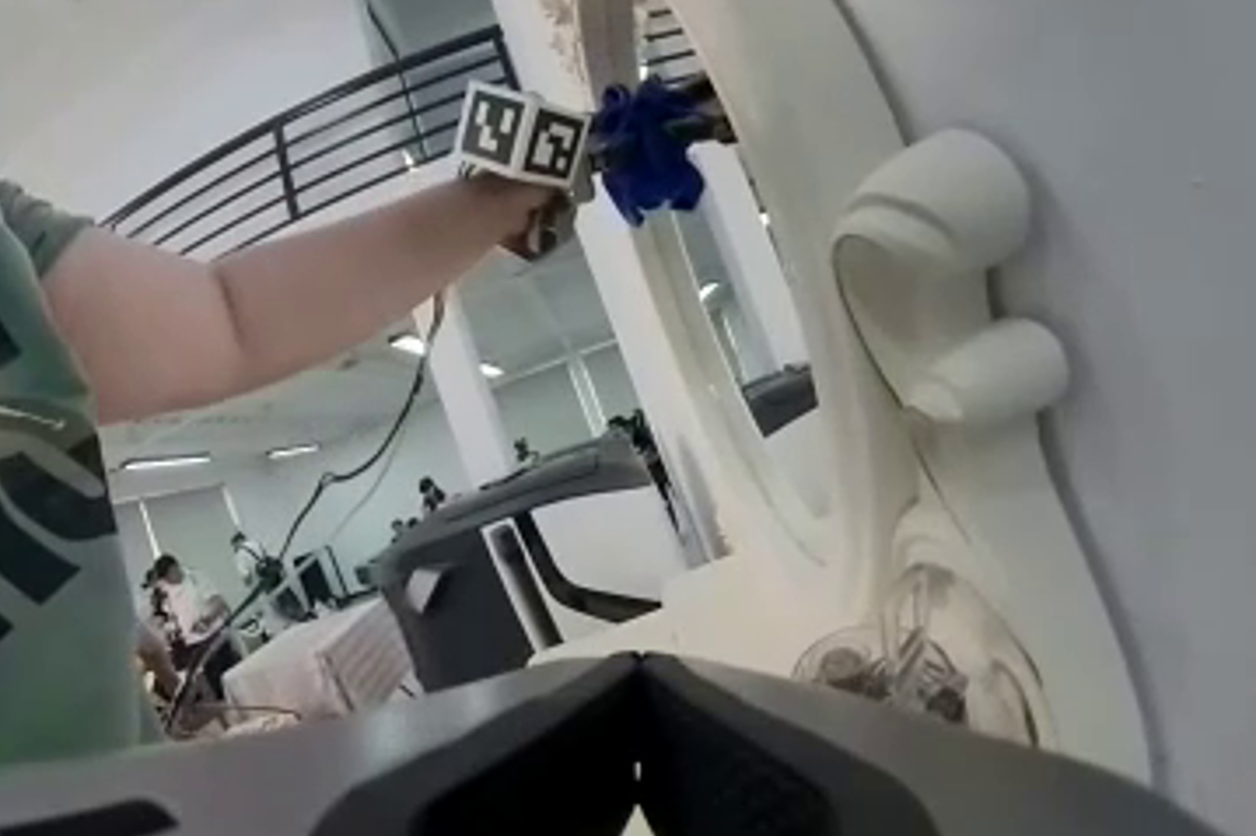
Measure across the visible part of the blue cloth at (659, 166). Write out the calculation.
Actual span ≈ 11.9 cm
Edge pixels: (637, 94), (673, 207)
Span in the image = √((673 − 637)² + (207 − 94)²) = 119 px
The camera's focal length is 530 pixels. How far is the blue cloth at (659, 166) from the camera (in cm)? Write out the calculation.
Distance from the camera = focal length × actual span ÷ span in the image = 530 × 11.9 ÷ 119 = 53.0 cm
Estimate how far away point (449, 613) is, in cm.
109.3
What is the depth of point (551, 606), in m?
1.132
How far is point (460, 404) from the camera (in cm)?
286.5
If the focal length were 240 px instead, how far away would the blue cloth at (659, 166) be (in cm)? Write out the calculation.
Distance from the camera = focal length × actual span ÷ span in the image = 240 × 11.9 ÷ 119 = 24.0 cm
